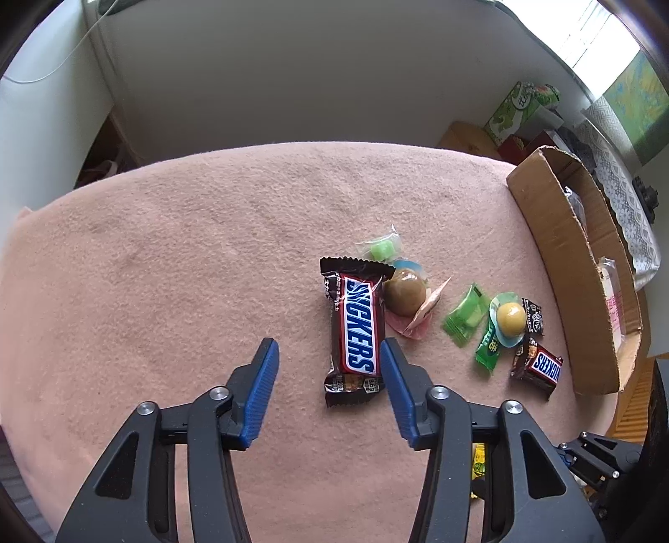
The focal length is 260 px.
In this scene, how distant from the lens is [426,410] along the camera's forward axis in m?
0.072

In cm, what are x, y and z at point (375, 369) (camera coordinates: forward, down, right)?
(12.7, 4.8, 2.4)

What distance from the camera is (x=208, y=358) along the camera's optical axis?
0.129 m

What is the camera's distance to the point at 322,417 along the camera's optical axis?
0.428ft

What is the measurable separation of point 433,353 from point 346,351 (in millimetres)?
64

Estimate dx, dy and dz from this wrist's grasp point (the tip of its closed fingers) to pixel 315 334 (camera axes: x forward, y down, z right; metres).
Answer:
(0.014, -0.002, -0.007)

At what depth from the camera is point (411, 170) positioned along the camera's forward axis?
0.642 feet

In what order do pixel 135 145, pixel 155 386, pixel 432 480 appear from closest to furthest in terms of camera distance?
pixel 432 480 < pixel 155 386 < pixel 135 145

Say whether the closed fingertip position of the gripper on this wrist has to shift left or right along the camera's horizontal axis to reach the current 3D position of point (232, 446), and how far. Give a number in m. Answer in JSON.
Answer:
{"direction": "left", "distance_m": 0.030}

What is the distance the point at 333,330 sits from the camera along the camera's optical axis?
5.47 inches

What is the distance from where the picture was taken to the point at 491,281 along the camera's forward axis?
177 millimetres

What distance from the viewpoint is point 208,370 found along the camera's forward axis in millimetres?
128

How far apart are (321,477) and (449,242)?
0.186 meters

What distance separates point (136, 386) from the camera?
0.373 feet

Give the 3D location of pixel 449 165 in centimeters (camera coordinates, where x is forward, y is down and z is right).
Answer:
(20.8, -10.7, 11.5)

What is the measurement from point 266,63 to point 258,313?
0.567 metres

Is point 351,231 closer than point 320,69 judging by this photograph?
Yes

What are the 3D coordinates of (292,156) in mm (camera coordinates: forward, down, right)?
(181, -93, -28)

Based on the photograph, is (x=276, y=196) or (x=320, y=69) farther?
(x=320, y=69)

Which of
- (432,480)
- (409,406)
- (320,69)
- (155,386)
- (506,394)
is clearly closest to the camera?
(432,480)

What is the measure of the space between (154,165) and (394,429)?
10.35 inches

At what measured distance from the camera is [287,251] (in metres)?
0.157

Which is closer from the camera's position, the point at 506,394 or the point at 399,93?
the point at 506,394

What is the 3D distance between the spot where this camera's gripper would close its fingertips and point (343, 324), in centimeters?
1.3

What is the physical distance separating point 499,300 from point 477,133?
79.0 centimetres

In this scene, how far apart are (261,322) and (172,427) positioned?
0.084 metres

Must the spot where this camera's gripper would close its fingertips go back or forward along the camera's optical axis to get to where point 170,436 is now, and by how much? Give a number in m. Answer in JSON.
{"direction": "back", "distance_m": 0.069}
